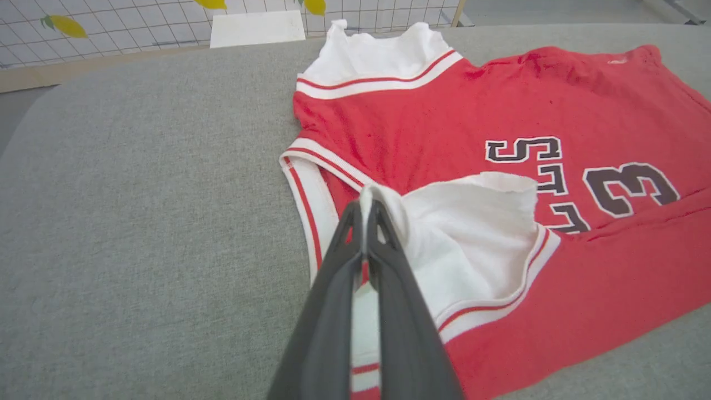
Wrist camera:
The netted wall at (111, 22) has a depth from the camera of 62.6cm.
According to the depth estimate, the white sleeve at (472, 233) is 15.2cm from the camera.
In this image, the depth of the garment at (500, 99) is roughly 24.2cm.
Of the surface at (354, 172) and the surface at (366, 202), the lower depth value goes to the surface at (366, 202).
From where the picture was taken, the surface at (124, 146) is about 21.2cm away.
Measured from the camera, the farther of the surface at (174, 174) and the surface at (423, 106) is the surface at (423, 106).
